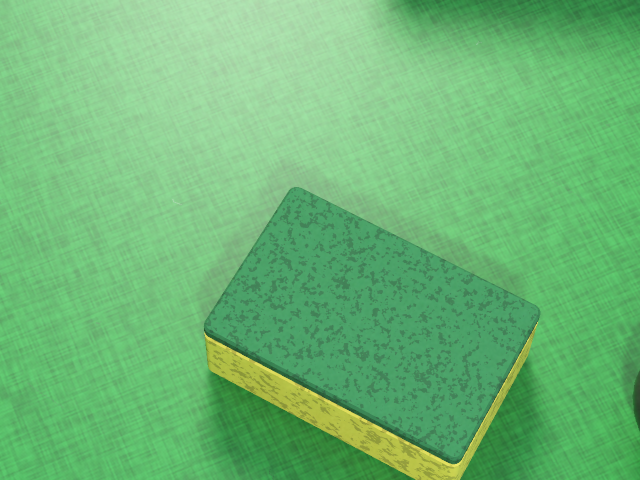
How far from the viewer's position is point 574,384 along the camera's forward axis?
708 mm

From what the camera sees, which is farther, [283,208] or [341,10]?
[341,10]

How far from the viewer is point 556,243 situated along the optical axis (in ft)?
2.412

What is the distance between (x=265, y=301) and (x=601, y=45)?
202 millimetres

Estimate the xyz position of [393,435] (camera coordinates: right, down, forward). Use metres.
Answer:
(0.027, 0.071, 0.662)

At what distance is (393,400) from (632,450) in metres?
0.102

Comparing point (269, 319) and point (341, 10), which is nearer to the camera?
point (269, 319)

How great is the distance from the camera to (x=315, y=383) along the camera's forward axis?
663 millimetres

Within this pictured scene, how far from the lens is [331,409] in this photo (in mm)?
672

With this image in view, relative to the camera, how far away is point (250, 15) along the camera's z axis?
2.564ft

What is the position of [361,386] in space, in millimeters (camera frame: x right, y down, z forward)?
(15, 53, 663)

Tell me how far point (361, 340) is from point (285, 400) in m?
0.042

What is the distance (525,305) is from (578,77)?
0.135 meters

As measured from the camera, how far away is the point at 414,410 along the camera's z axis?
2.161ft

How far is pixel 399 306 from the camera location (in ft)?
2.221

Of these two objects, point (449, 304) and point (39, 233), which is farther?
point (39, 233)

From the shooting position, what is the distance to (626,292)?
2.381ft
